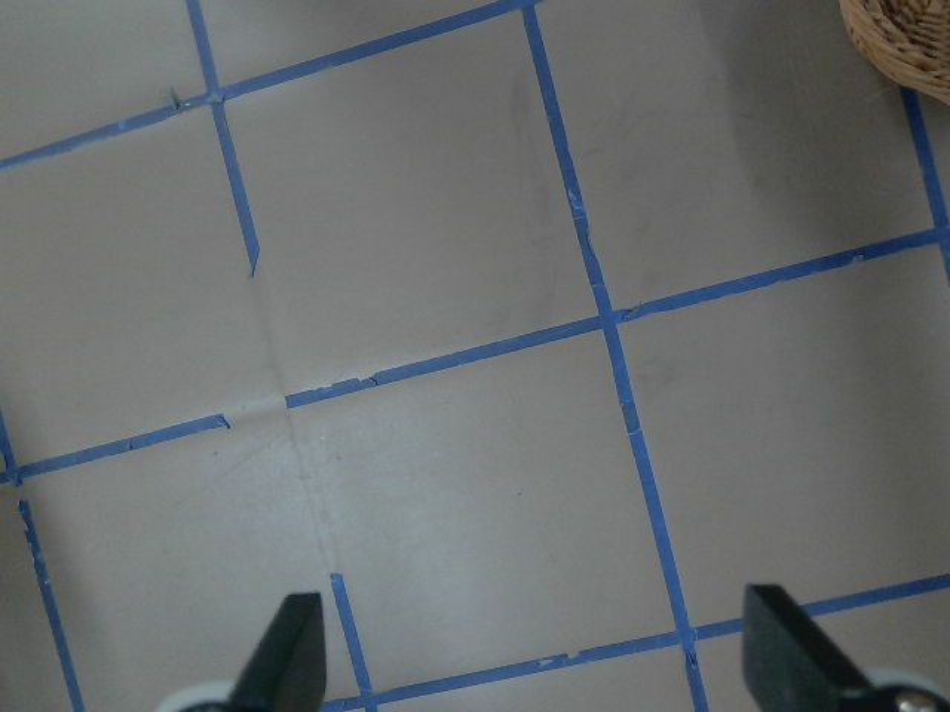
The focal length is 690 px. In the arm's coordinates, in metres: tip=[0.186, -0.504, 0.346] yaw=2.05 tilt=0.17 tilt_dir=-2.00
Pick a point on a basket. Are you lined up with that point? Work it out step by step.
Basket: pixel (912, 52)
Going straight down, the gripper lands at: (546, 443)
Error right in the image ≈ 0.220 m
Error up in the image ≈ 0.237 m
Image right, in the arm's axes = (cos(yaw), sin(yaw)) = (cos(2.05), sin(2.05)) = (-0.461, 0.887)
Image up, in the arm's axes = (-sin(yaw), cos(yaw)) = (-0.887, -0.461)
Move = error right * image right + error up * image up = 0.220 * (-0.461, 0.887) + 0.237 * (-0.887, -0.461) = (-0.312, 0.086) m
Target = tip + move = (0.186, -0.504) + (-0.312, 0.086) = (-0.126, -0.418) m
Length of the move = sqrt((-0.312)^2 + 0.086^2) = 0.324 m
Lined up (within 0.02 m)? 0.324 >= 0.02, so no
